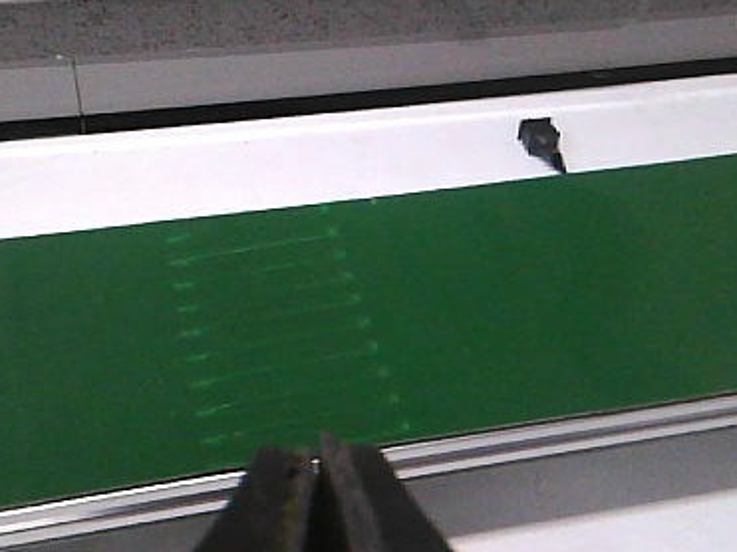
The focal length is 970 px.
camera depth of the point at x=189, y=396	382 mm
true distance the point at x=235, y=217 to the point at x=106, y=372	110 mm
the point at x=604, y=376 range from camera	404 mm
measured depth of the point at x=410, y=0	611 mm
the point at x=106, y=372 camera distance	389 mm
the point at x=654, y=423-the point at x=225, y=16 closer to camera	the point at x=654, y=423
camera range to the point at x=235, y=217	465 mm
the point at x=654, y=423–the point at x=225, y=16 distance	349 mm
